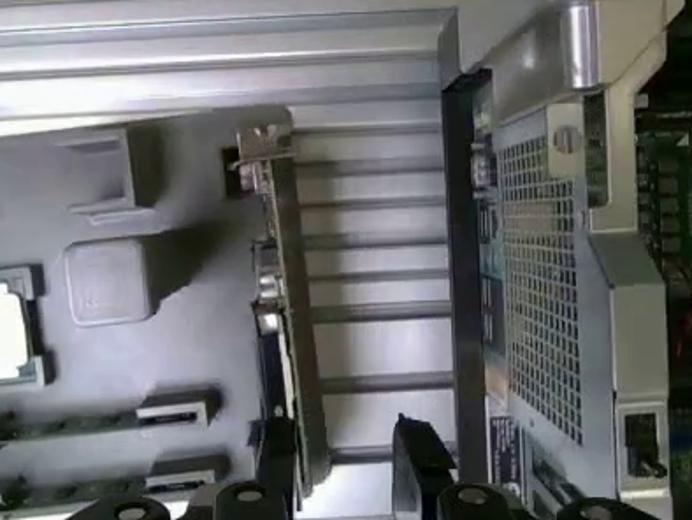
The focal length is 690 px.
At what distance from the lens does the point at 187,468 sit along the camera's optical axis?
36.2 cm

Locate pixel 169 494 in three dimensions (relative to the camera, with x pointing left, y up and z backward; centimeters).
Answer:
(9.3, -12.3, -35.9)

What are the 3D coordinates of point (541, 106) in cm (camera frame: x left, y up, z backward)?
(-7.1, 5.6, -25.7)

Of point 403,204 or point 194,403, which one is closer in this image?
point 194,403

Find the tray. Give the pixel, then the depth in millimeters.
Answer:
[97,188], 359 millimeters

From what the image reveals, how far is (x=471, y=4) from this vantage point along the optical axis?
0.975 feet

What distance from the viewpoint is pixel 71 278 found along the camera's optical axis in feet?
0.752

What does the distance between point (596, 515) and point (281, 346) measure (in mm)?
203

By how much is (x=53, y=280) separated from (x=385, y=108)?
20.2cm

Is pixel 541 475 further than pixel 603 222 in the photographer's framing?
Yes

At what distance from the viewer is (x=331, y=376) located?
38.6cm

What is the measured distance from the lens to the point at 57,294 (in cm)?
36.2

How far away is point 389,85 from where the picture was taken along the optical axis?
0.375m

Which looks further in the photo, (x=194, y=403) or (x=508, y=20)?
(x=194, y=403)

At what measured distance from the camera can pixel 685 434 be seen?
0.381 meters

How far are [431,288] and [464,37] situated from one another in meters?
0.136

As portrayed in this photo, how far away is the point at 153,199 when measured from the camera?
1.182 ft

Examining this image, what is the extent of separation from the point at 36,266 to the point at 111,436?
0.329ft
